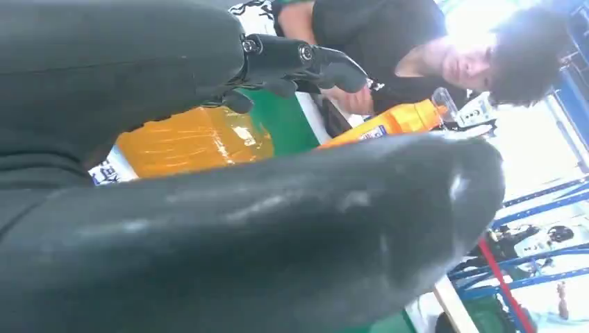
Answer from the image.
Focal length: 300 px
1. In this picture, how far from the camera is pixel (x=158, y=164) (centimeters)? Tell me briefly.
I'd estimate 33.8 centimetres.
2. how far away is pixel (x=255, y=129) from the camera in this shot
In centimeters, please. Tell me briefly.
Somewhere near 54.7 centimetres.
3. What's the camera depth reading for pixel (x=202, y=155) (centimeters)? Tell me briefly.
It's about 40.2 centimetres away.
4. How far away does pixel (x=472, y=124) sit from the point where this was shot (centimeters)? Tell me briefly.
The camera is 290.0 centimetres from pixel (x=472, y=124).
5. What's the z-distance of pixel (x=233, y=147) from the camera (centimeters)? Tell me briefly.
It's roughly 46.5 centimetres from the lens.
6. Depth of pixel (x=485, y=129) from the viewer (centimeters)? Tell me briefly.
I'd say 296.2 centimetres.
